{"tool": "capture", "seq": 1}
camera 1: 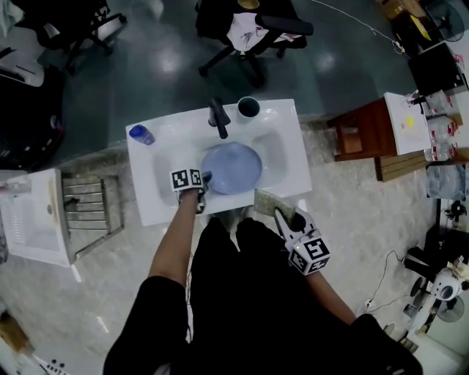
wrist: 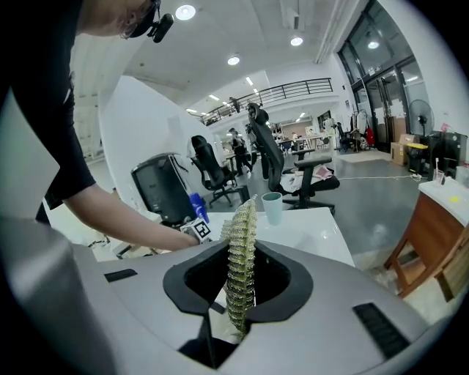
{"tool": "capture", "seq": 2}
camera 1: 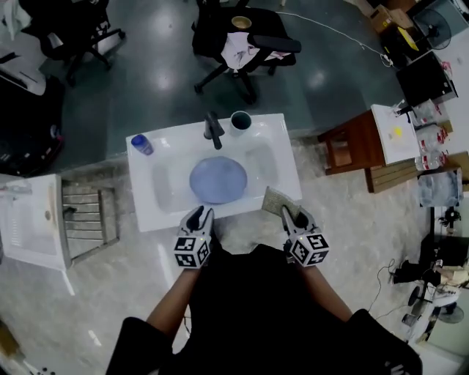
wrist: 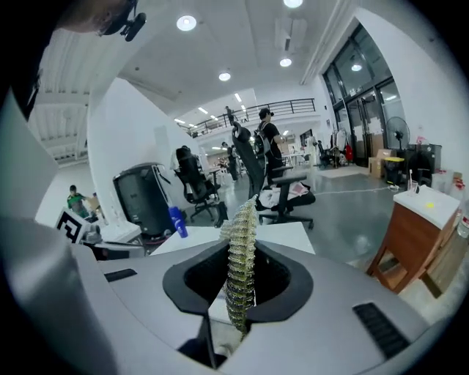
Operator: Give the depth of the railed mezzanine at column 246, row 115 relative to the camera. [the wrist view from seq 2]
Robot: Approximately 17.6 ft
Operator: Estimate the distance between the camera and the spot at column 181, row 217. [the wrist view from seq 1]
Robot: Approximately 4.6 ft
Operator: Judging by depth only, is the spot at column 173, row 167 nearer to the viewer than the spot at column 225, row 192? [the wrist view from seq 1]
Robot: Yes
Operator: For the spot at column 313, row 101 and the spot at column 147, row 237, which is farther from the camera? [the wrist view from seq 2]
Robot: The spot at column 313, row 101
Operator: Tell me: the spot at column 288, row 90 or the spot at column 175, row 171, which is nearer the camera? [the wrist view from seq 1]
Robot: The spot at column 175, row 171
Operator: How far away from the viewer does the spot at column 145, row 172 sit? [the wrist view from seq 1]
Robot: Approximately 3.8 ft
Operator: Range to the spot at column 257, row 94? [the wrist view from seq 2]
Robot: Approximately 15.6 ft
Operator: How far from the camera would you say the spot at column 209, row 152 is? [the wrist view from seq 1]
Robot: Approximately 4.7 ft
